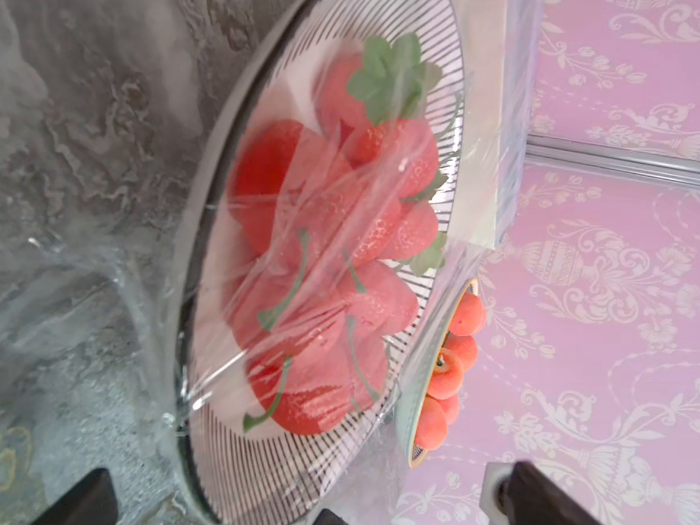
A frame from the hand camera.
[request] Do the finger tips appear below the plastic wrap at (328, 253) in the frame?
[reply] Yes
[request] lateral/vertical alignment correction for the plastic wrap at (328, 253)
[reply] 0.5 cm to the right / 3.3 cm up
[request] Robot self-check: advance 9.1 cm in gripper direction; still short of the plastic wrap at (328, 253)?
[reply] No
